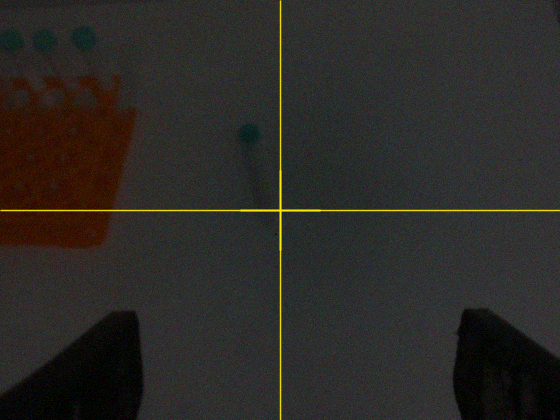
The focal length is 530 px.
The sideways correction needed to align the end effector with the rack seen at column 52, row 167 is 20.1 centimeters left.
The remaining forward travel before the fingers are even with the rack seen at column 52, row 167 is 34.9 centimeters.
